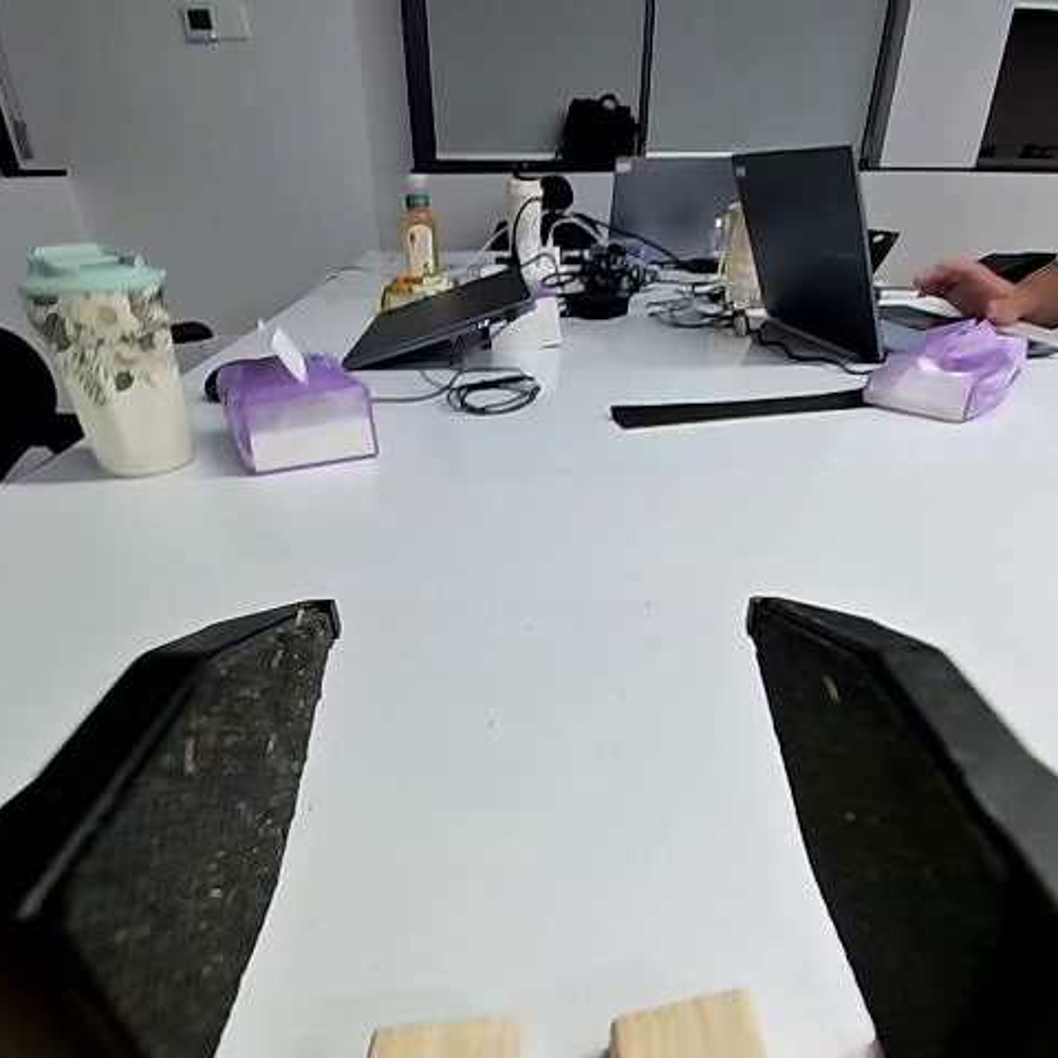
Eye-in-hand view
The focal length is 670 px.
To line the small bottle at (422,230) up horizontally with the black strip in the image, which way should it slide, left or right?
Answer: right
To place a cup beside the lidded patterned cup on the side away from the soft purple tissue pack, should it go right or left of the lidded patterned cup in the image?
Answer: left
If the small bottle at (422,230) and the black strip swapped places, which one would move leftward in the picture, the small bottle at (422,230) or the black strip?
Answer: the black strip
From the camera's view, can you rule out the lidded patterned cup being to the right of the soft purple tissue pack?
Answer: yes
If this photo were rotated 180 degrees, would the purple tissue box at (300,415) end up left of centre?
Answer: no
